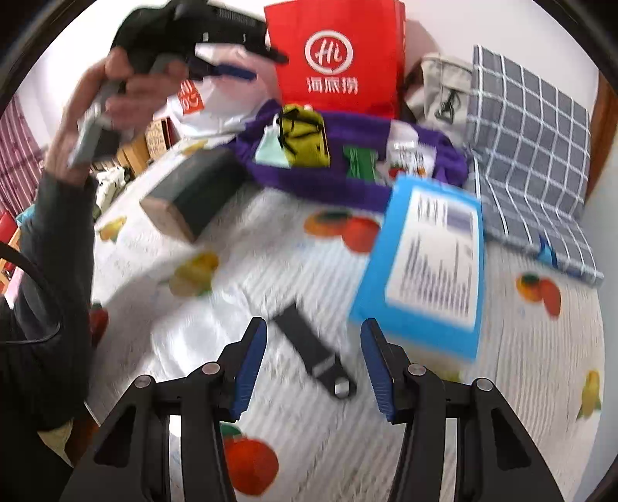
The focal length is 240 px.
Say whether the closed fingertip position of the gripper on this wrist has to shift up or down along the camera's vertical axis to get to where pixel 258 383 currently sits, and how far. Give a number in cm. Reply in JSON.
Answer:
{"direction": "down", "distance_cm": 5.8}

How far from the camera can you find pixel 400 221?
17.3 cm

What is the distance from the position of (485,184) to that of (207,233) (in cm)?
36.5

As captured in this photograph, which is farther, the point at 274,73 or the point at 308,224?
the point at 274,73

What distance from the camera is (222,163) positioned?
26.1cm

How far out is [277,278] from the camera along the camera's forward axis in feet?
0.731

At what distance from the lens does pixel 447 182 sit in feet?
0.796

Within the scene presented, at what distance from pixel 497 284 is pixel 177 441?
336mm

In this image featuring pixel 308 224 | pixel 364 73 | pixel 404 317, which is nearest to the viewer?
pixel 404 317

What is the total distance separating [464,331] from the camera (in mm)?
121

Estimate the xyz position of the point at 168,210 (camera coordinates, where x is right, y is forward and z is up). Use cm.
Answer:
(-15.4, 21.5, 5.6)

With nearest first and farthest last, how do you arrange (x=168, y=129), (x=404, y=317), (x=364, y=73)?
(x=404, y=317)
(x=364, y=73)
(x=168, y=129)

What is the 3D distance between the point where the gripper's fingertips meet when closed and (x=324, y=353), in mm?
59

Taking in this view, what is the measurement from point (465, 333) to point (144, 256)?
35.0cm

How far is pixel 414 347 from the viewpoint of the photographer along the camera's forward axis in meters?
0.126

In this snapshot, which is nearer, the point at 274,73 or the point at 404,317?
the point at 404,317

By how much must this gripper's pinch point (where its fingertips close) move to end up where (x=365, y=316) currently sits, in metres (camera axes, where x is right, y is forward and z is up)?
(0.029, 0.006, 0.005)

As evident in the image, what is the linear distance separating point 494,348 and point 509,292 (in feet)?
0.221

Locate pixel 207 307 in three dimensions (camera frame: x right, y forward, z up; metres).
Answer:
(-0.101, 0.209, -0.043)

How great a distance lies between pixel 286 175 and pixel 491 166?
0.977 ft

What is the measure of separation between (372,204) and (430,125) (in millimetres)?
224

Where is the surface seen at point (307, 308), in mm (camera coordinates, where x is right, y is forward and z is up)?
(-6, 202, -39)

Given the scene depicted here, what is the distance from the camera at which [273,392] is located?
0.530 ft

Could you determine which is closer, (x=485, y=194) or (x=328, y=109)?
(x=485, y=194)

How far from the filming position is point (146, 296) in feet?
0.725

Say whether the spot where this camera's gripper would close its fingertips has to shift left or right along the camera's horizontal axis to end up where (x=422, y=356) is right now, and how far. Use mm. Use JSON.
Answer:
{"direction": "right", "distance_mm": 69}

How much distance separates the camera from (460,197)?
18.3cm
